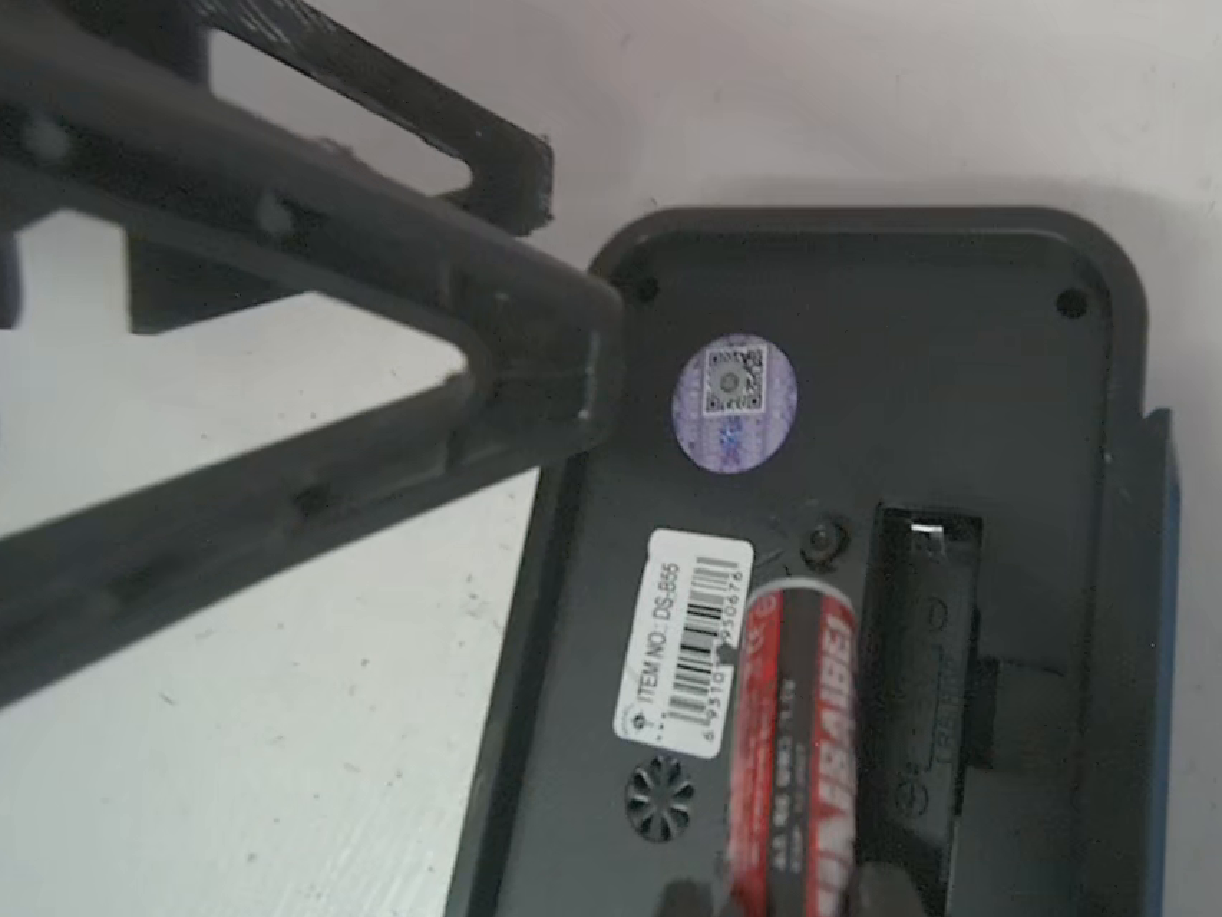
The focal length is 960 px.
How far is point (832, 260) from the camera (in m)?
0.17
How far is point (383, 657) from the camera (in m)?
0.21
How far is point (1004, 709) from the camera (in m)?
0.14
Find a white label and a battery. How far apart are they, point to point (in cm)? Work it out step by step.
White label: pixel (697, 568), depth ≈ 15.8 cm
Battery: pixel (792, 718), depth ≈ 9.8 cm
Gap across the image ≈ 0.9 cm
Depth gap = 15.8 - 9.8 = 6.0 cm
Total distance = sqrt(gap across the image^2 + depth gap^2) = sqrt(0.9^2 + 6.0^2) = 6.1 cm
